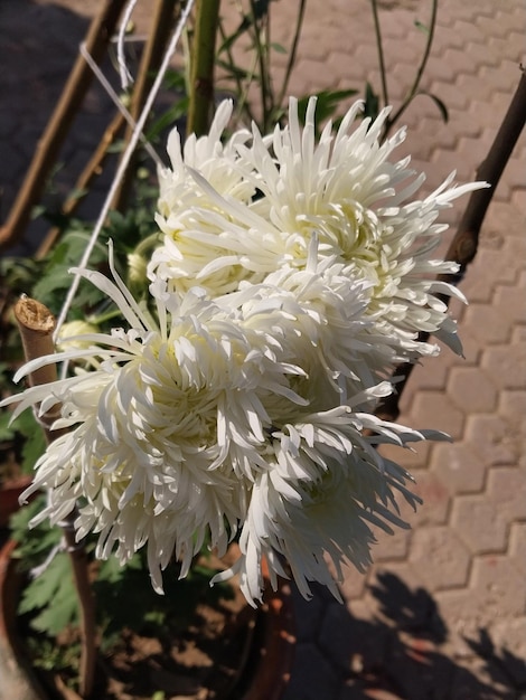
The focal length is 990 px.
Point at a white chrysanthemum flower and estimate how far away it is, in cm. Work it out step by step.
Location: (160, 428)
Opposite edges: (102, 556), (214, 305)
Size in the image = √((214 − 102)² + (556 − 305)²) = 275 px
True size ≈ 12.0 cm
Depth = focal length × true size / size in the image = 990 × 12.0 / 275 = 43.2 cm
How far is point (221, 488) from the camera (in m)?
0.444
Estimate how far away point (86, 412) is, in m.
0.426
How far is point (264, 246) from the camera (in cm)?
44.4
